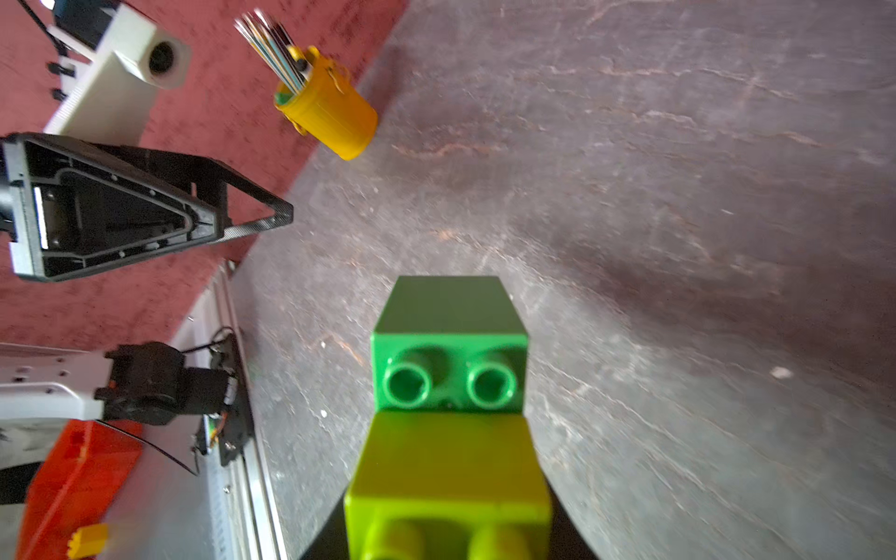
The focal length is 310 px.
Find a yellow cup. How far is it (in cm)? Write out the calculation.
Position in the image: (335, 116)
Edge pixels: (311, 134), (349, 79)
Span in pixels = √((349 − 311)² + (134 − 79)²) = 67 px
True span ≈ 9.2 cm
Distance = focal length × true span / span in pixels = 310 × 9.2 / 67 = 42.6 cm
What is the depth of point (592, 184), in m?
0.274
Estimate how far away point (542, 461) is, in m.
0.232
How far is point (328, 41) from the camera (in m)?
0.589
